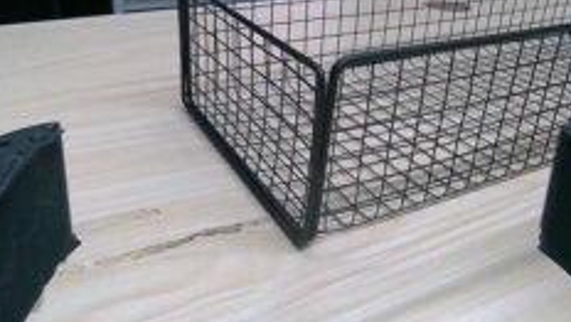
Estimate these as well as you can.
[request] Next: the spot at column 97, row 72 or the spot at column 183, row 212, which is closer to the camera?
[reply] Looks like the spot at column 183, row 212.
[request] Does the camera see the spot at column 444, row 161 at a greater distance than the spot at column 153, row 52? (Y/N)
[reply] N
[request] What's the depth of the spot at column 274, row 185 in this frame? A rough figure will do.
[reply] About 25 cm.
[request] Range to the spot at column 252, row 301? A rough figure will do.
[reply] It's about 20 cm away.
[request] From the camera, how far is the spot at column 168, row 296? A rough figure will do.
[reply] The camera is 20 cm from the spot at column 168, row 296.
